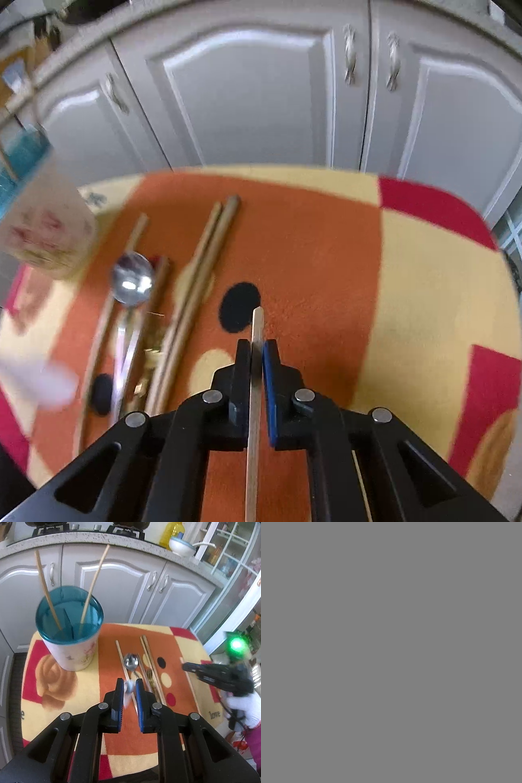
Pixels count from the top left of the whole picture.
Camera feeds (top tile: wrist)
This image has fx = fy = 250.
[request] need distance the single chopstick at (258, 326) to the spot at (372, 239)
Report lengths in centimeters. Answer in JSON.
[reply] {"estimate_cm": 11.3}
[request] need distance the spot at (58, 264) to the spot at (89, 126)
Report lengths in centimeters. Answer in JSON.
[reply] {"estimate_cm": 47.4}
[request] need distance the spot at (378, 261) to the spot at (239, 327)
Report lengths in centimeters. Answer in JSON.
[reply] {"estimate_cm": 11.0}
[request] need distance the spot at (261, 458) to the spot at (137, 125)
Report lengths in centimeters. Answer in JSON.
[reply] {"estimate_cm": 60.9}
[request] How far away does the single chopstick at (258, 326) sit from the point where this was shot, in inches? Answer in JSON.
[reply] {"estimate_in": 4.9}
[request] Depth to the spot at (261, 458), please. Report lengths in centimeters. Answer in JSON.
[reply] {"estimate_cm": 11.0}
